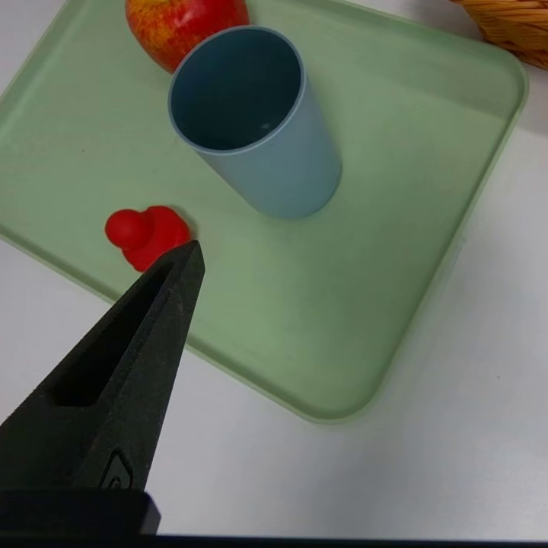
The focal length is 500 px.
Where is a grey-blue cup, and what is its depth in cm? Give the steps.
Location: (243, 107)
Endpoints: (215, 34), (285, 218)
Size in pixels = √((285 − 215)² + (218 − 34)²) = 197 px
True size ≈ 11.1 cm
Depth = focal length × true size / size in pixels = 500 × 11.1 / 197 = 28.2 cm
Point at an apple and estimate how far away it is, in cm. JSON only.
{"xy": [172, 23], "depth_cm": 31.4}
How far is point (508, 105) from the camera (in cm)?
32.5
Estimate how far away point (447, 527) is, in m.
0.268
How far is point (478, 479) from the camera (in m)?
0.272
